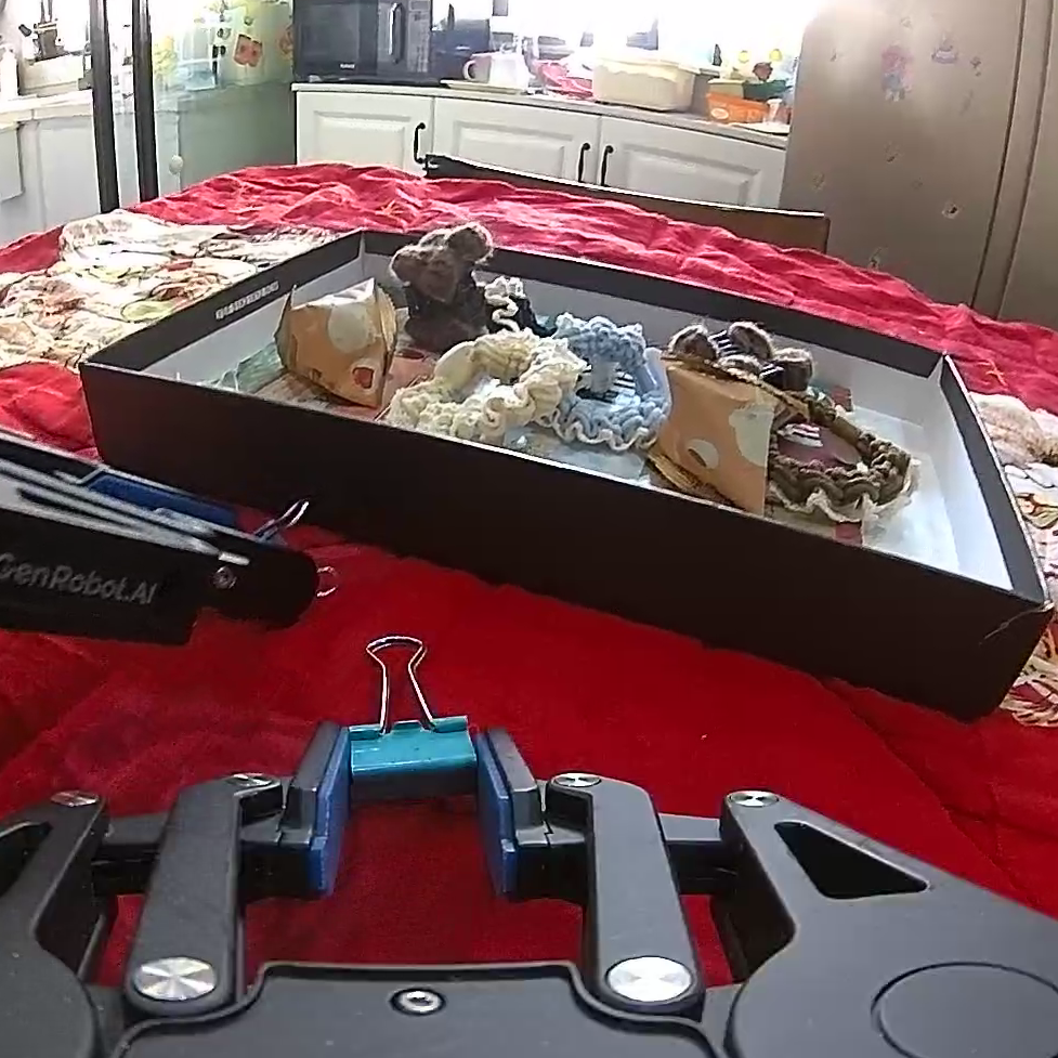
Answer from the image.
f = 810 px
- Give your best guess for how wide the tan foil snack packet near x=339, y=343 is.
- 4.6 cm
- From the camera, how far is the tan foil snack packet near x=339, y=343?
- 30.4 cm
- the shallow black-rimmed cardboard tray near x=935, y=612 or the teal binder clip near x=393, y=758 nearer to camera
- the teal binder clip
